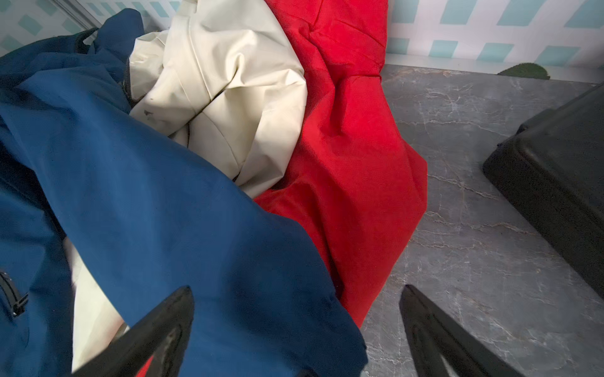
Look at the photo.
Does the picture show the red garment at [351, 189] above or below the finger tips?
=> Above
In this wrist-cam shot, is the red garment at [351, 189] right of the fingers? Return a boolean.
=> True
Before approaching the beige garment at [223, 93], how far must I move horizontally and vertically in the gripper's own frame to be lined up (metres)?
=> 0.078 metres left and 0.067 metres up
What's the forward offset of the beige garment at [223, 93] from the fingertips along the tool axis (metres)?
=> 0.170 metres
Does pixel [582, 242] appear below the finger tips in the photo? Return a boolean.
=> False
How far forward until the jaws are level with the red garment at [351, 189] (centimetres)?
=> 8.5 centimetres
